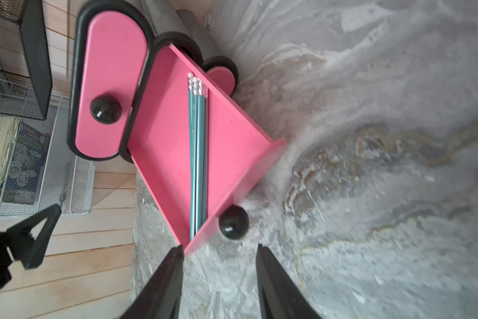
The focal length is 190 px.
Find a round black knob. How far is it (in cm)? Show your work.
Pixel: (105, 108)
Endpoints: (94, 117), (117, 101)
Span in the image = sqrt((117 - 94)^2 + (117 - 101)^2) = 28 px
Real span ≈ 2.9 cm
Depth = focal length * real span / span in the image = 190 * 2.9 / 28 = 19.7 cm
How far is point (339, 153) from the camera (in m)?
0.156
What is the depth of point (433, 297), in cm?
10.9
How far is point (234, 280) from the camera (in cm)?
23.7
